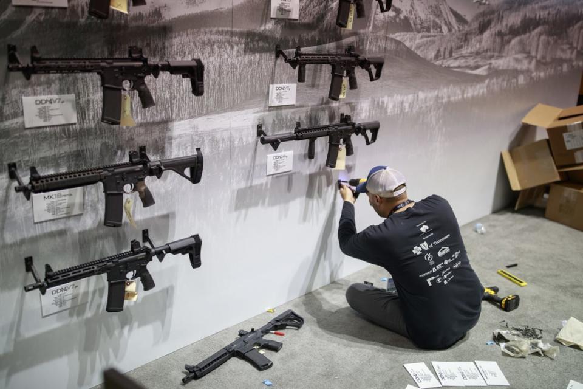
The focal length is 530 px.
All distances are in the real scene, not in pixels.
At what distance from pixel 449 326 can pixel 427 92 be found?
6.33 ft

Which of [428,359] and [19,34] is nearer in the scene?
[19,34]

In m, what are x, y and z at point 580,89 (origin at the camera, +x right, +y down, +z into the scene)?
(3.43, -1.25, 6.28)

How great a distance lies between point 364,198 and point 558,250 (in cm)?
201

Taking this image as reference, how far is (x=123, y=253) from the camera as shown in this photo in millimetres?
2473

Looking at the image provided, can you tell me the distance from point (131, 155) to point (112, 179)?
0.49 feet

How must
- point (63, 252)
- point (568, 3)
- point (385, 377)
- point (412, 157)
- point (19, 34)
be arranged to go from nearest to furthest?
point (19, 34)
point (63, 252)
point (385, 377)
point (412, 157)
point (568, 3)

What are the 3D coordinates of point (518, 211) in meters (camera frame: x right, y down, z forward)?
(2.43, 0.19, 5.68)

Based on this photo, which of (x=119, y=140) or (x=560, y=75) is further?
(x=560, y=75)

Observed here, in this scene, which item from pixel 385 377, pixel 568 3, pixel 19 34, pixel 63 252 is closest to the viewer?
pixel 19 34

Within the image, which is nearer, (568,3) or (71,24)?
(71,24)

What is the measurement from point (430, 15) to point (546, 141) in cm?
212

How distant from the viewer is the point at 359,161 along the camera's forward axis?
375 centimetres

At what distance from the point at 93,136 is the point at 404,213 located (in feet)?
5.44

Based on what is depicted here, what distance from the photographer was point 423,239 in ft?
9.57

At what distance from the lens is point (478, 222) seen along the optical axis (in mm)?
5320

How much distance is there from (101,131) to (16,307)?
86 cm

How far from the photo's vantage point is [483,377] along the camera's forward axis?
2.89m

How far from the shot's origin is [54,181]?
2137mm

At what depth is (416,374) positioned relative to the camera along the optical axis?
9.47 ft

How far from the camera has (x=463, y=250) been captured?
312 centimetres

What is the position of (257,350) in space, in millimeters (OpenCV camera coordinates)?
(-194, 897, 3055)

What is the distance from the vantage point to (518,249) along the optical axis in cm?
468
